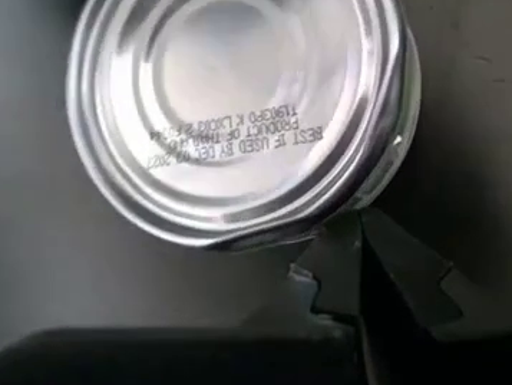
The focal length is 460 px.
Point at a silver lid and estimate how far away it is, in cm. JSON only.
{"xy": [240, 39], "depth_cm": 10.5}
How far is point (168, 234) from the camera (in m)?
0.10
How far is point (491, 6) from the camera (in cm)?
12.9
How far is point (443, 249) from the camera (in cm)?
13.0
